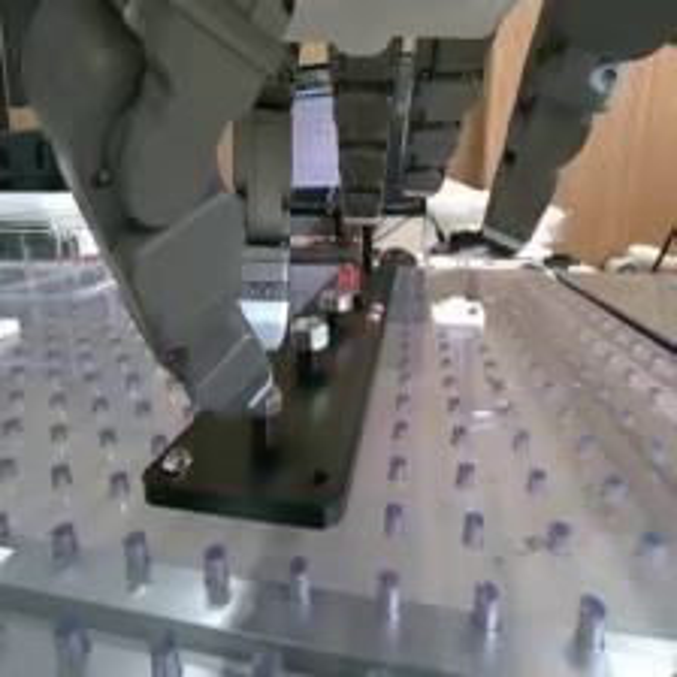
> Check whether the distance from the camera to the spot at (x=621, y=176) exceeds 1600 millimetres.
Yes.
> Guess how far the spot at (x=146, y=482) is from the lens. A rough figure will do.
Roughly 134 millimetres.
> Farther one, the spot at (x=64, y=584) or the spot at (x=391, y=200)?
The spot at (x=391, y=200).
